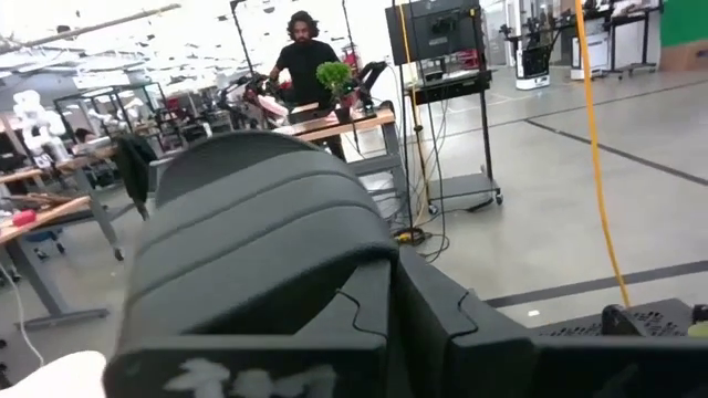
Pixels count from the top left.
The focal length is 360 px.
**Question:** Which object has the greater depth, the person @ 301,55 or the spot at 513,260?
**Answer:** the person @ 301,55

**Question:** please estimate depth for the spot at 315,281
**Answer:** about 0.10 meters

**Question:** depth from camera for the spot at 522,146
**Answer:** about 3.80 meters

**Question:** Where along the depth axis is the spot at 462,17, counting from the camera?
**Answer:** about 2.24 meters

